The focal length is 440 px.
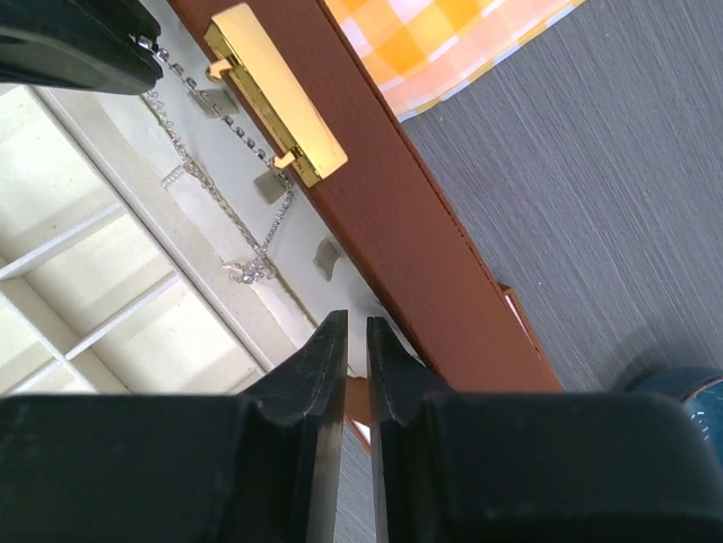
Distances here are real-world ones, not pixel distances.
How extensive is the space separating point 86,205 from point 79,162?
2.5 centimetres

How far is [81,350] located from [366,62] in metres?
0.25

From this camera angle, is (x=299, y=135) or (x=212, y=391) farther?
(x=212, y=391)

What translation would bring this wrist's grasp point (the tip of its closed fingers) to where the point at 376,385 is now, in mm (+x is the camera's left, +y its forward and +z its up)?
(-6, -52, -7)

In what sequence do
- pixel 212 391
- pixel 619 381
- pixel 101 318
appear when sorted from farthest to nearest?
1. pixel 619 381
2. pixel 212 391
3. pixel 101 318

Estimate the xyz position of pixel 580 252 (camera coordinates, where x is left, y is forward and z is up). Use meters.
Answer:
(-0.181, 0.367, 0.015)

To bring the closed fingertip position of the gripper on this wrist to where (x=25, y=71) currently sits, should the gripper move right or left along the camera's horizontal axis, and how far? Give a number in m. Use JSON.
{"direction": "left", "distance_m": 0.069}

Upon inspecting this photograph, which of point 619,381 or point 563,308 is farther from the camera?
point 619,381

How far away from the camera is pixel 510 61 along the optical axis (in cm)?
32.4

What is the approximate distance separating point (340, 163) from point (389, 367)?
0.152ft

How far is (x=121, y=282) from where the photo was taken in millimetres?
275

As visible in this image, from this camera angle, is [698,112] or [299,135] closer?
[299,135]

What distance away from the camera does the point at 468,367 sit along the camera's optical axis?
120 millimetres

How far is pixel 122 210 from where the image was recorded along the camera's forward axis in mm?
264

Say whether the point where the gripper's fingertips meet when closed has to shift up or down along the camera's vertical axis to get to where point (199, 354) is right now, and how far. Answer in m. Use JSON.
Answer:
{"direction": "down", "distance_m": 0.038}

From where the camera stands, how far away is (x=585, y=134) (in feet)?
1.15

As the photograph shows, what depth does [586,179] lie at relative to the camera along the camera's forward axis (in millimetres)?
357

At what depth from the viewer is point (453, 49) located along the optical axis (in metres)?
0.30

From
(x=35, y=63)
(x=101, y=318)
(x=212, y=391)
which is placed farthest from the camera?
(x=212, y=391)

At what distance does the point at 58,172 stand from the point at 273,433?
28.1cm

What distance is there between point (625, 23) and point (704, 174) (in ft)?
0.50

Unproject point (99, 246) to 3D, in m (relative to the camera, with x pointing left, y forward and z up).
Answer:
(0.161, 0.268, 0.015)

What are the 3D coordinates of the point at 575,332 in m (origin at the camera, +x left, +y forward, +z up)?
(-0.183, 0.379, -0.053)

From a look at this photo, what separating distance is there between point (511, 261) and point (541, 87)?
5.29 inches

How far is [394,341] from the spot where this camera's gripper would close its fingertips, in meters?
0.04

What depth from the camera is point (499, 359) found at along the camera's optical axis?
0.12 meters

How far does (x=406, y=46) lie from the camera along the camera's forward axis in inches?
11.61
